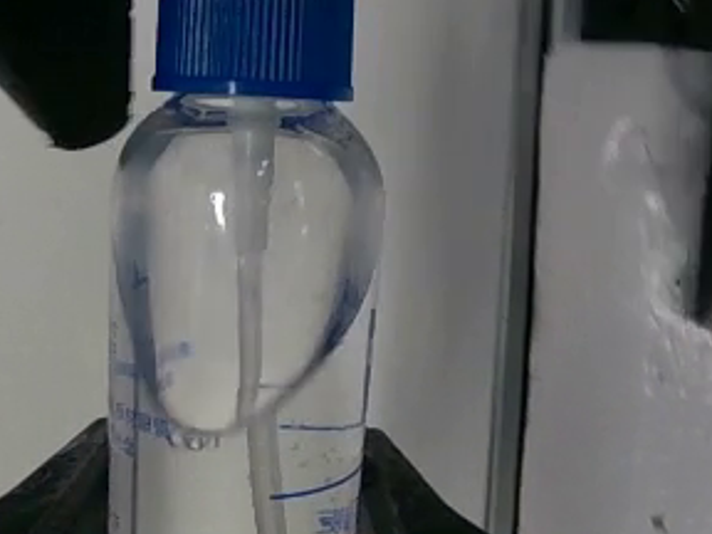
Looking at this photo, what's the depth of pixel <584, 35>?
0.371 metres
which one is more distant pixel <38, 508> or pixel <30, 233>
Pixel <30, 233>
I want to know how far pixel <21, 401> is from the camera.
0.358 metres
